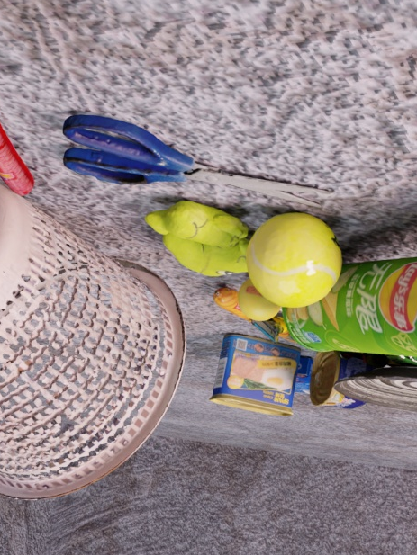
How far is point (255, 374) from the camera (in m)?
0.99
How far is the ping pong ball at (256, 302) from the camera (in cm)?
73.1
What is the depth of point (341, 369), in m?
0.93
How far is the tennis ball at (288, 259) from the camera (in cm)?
56.3
